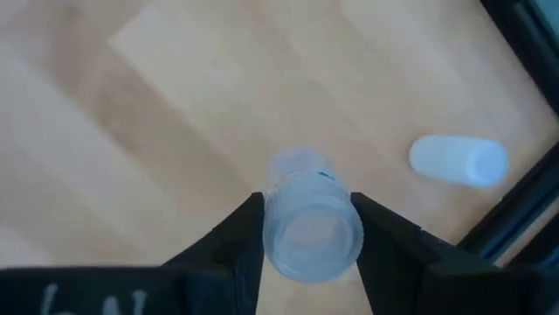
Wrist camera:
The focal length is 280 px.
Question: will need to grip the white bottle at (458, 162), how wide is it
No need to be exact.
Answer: 33 mm.

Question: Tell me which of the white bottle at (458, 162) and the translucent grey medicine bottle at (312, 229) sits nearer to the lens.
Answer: The translucent grey medicine bottle.

